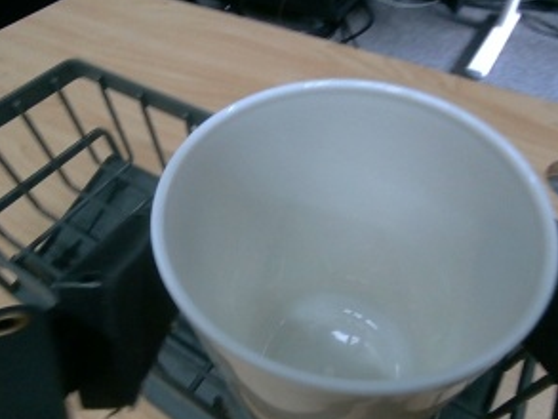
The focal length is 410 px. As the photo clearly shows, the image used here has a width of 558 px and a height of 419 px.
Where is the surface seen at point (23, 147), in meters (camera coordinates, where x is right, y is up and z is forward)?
(-0.190, 0.046, 0.313)

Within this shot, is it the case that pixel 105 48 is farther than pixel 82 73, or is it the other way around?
pixel 105 48

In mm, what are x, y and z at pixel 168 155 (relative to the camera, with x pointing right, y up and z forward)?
(-80, 39, 302)

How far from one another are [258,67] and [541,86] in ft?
4.114

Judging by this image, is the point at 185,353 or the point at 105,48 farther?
the point at 105,48

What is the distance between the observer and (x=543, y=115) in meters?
0.315

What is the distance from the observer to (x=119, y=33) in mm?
418

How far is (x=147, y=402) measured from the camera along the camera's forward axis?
0.194 m

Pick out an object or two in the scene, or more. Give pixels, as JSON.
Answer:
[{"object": "white paper cup", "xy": [345, 258]}]

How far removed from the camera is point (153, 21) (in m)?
0.432

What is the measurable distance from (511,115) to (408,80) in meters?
0.086

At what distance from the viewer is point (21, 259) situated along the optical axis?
7.63 inches

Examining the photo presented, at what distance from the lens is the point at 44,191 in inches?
11.22

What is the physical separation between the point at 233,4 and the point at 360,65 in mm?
1192

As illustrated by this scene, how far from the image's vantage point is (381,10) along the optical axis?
1593 millimetres

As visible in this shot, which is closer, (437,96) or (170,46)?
(437,96)

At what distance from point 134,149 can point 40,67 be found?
0.159m

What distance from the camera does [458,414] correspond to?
0.154 metres
